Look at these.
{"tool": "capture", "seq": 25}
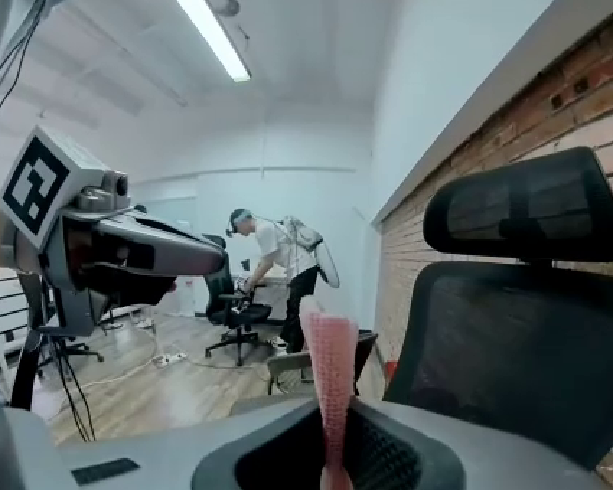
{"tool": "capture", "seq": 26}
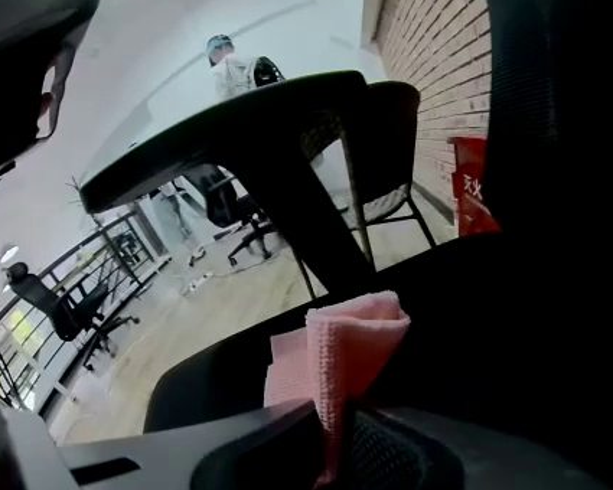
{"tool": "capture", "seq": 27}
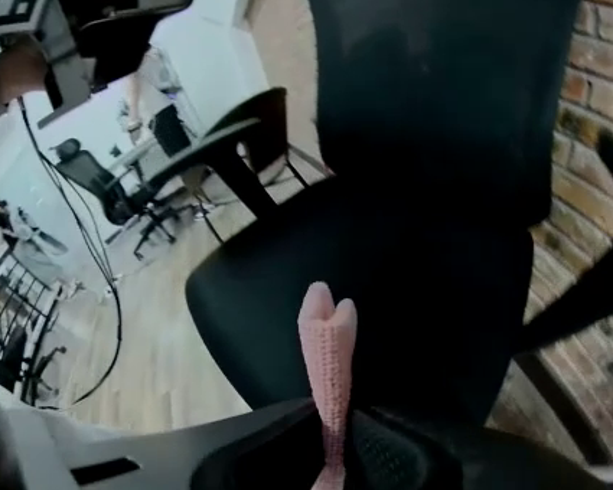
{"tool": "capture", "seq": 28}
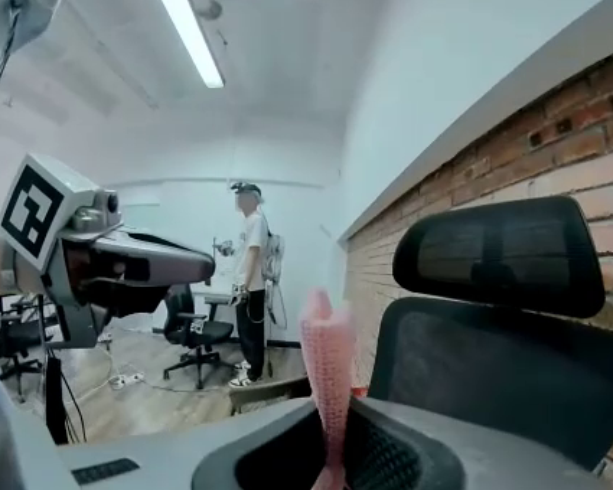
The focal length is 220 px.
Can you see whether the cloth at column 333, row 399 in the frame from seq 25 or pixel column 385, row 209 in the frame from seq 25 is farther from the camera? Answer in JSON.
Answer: {"estimate": "pixel column 385, row 209 in the frame from seq 25"}
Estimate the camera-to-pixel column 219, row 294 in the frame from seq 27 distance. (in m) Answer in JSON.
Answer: {"estimate_m": 0.35}
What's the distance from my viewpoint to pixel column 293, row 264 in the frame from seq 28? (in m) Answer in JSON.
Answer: {"estimate_m": 3.01}
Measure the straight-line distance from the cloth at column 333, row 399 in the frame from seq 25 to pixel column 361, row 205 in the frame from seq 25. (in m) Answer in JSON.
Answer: {"estimate_m": 3.07}
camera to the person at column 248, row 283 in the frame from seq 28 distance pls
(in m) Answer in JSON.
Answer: {"estimate_m": 1.89}
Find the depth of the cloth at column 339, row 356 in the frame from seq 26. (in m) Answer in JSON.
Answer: {"estimate_m": 0.09}
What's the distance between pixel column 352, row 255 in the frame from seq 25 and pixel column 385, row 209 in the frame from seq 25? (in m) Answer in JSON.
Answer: {"estimate_m": 1.10}
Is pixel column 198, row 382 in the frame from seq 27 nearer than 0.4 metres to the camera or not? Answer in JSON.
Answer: {"estimate": false}
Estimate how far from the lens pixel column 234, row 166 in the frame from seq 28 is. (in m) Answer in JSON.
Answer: {"estimate_m": 3.21}
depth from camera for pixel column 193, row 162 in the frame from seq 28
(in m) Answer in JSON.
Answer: {"estimate_m": 3.24}
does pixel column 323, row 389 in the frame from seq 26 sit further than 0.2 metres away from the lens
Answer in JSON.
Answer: {"estimate": false}
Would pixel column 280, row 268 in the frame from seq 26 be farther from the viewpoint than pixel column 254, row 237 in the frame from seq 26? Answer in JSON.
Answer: {"estimate": false}
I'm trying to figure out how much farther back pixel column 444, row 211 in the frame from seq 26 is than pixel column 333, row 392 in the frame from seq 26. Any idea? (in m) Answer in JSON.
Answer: {"estimate_m": 1.17}
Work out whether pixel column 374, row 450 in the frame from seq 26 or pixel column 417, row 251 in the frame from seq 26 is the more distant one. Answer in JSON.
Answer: {"estimate": "pixel column 417, row 251 in the frame from seq 26"}
